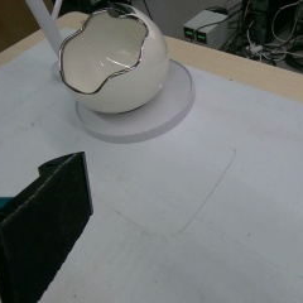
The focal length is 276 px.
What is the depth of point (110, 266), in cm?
25.3
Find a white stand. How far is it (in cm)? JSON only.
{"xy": [169, 108], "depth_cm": 35.5}
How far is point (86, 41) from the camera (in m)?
0.360
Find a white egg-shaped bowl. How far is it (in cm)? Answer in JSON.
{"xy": [112, 59], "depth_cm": 38.3}
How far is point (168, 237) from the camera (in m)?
0.263
